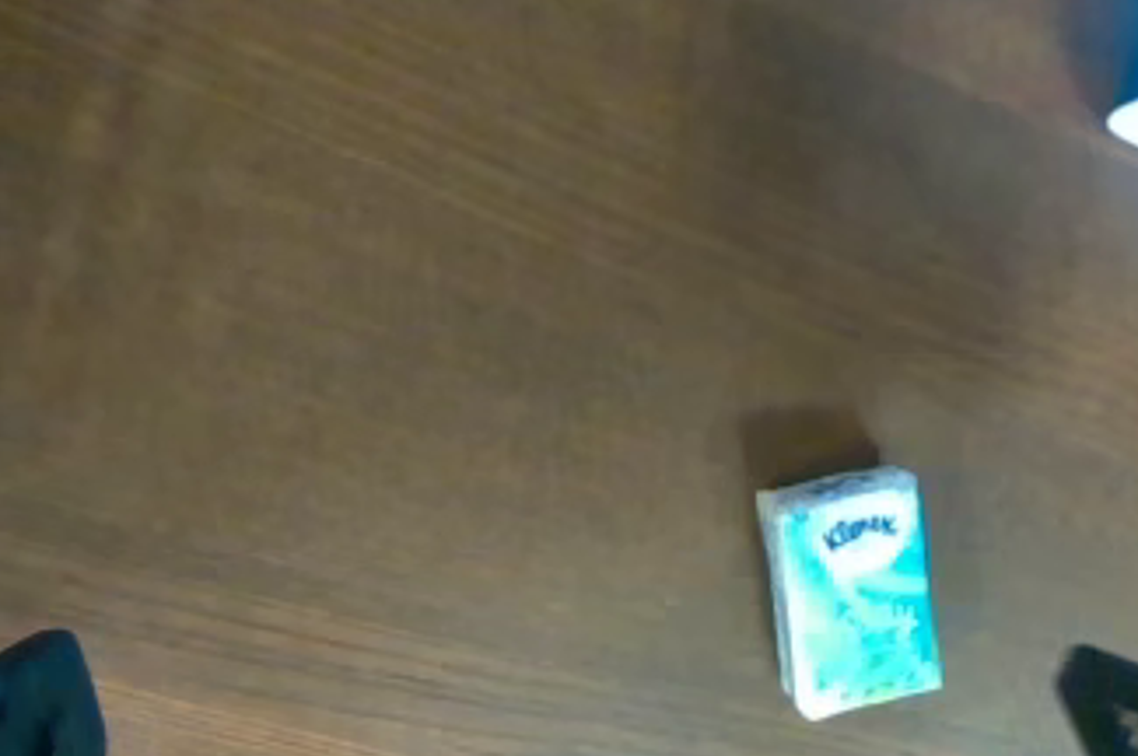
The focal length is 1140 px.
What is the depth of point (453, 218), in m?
0.376
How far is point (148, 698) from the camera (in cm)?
36.0
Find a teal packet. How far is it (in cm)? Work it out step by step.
Location: (842, 523)
Edge pixels: (836, 477), (867, 706)
Apparent size = √((867 - 836)² + (706 - 477)²) = 231 px
Real size ≈ 7.9 cm
Depth = focal length × real size / apparent size = 1140 × 7.9 / 231 = 39.0 cm
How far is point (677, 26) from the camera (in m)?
0.390
